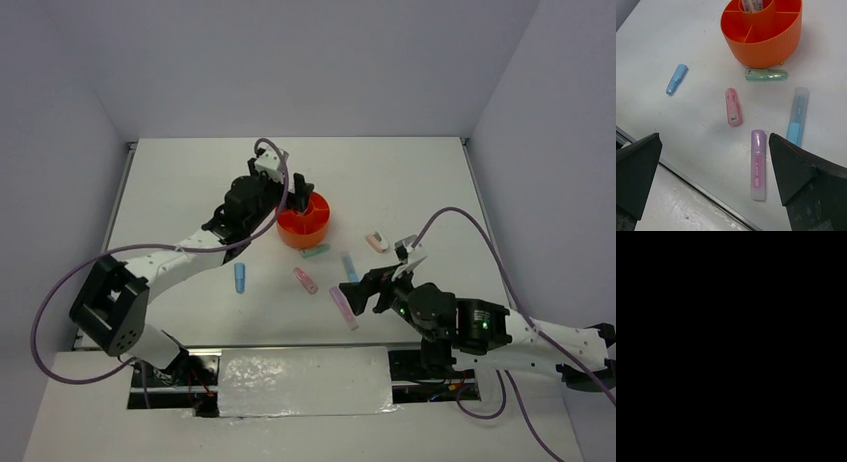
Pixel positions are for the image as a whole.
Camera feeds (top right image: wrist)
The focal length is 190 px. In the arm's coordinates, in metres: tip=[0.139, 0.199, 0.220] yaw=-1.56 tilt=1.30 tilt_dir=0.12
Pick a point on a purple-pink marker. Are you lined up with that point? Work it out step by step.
Purple-pink marker: pixel (758, 165)
Spot straight below the gripper: (761, 169)
Offset right in the picture ≈ -0.005 m
Offset up in the picture ≈ 0.007 m
Picture right, in the arm's axes = (cos(yaw), sin(yaw)) = (cos(-1.56), sin(-1.56)) = (0.011, -1.000)
Picture up, in the arm's axes = (-sin(yaw), cos(yaw)) = (1.000, 0.011)
Move = offset right · picture right + offset up · picture up = -0.005 · (0.011, -1.000) + 0.007 · (1.000, 0.011) = (0.007, 0.005) m
Target = tip + move = (0.139, 0.199) + (0.007, 0.005) = (0.146, 0.204) m
Distance to move = √(0.007² + 0.005²) = 0.009 m
Lined up (within 0.02 m)? 0.009 < 0.02, so yes
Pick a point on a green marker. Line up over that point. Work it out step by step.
Green marker: pixel (765, 74)
Spot straight below the gripper: (761, 169)
Offset right in the picture ≈ 0.023 m
Offset up in the picture ≈ 0.186 m
Picture right, in the arm's axes = (cos(yaw), sin(yaw)) = (cos(-1.56), sin(-1.56)) = (0.011, -1.000)
Picture up, in the arm's axes = (-sin(yaw), cos(yaw)) = (1.000, 0.011)
Move = offset right · picture right + offset up · picture up = 0.023 · (0.011, -1.000) + 0.186 · (1.000, 0.011) = (0.186, -0.021) m
Target = tip + move = (0.139, 0.199) + (0.186, -0.021) = (0.325, 0.178) m
Distance to move = √(0.186² + (-0.021)²) = 0.187 m
Already lined up (within 0.02 m)? 0.187 ≥ 0.02, so no
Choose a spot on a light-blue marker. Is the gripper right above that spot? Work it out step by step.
Light-blue marker: pixel (798, 117)
Spot straight below the gripper: (761, 169)
Offset right in the picture ≈ 0.070 m
Offset up in the picture ≈ 0.085 m
Picture right, in the arm's axes = (cos(yaw), sin(yaw)) = (cos(-1.56), sin(-1.56)) = (0.011, -1.000)
Picture up, in the arm's axes = (-sin(yaw), cos(yaw)) = (1.000, 0.011)
Move = offset right · picture right + offset up · picture up = 0.070 · (0.011, -1.000) + 0.085 · (1.000, 0.011) = (0.086, -0.069) m
Target = tip + move = (0.139, 0.199) + (0.086, -0.069) = (0.225, 0.130) m
Distance to move = √(0.086² + (-0.069)²) = 0.110 m
Lined up (within 0.02 m)? 0.110 ≥ 0.02, so no
